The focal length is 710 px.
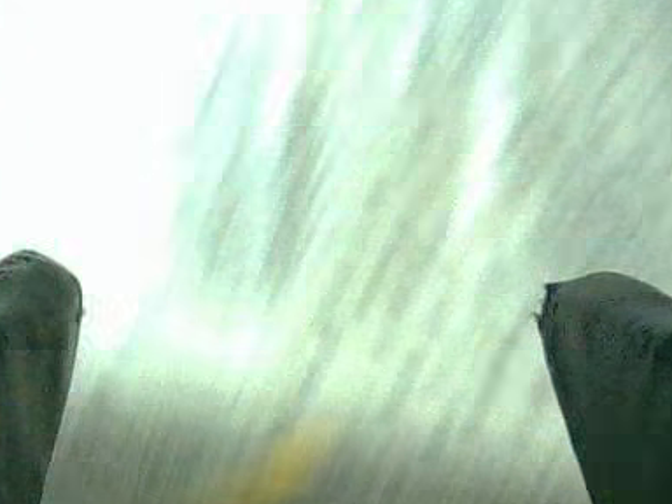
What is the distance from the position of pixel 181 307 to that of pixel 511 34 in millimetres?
201

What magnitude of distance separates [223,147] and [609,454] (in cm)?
16.5

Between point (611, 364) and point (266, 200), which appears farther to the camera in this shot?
point (266, 200)

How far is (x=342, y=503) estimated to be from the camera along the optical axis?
210 mm

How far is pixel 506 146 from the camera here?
287 millimetres

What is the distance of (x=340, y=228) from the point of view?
236 millimetres

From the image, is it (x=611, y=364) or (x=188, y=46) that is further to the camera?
(x=188, y=46)

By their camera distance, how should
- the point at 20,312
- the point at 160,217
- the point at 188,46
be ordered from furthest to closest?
the point at 188,46 → the point at 160,217 → the point at 20,312

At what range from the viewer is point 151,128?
217 millimetres

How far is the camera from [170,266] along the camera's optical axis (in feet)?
0.667

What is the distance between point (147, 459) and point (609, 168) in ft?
0.728

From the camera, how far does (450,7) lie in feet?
1.012

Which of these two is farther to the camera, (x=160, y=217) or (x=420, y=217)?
(x=420, y=217)

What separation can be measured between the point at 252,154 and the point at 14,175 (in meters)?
0.075

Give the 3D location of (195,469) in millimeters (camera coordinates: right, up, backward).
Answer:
(-39, -60, -193)

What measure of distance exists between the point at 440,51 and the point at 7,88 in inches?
6.67

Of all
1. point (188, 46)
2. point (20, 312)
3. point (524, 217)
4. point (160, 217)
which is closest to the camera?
point (20, 312)

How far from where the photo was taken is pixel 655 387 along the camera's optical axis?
3.08 inches

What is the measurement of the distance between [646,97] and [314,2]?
16.6 cm

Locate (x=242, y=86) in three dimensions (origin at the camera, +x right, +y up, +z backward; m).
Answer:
(-0.032, 0.056, -0.240)

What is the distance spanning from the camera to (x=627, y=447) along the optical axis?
0.084m

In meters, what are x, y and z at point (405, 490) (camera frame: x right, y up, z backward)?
(0.020, -0.072, -0.216)

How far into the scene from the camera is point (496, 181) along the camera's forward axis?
276 mm
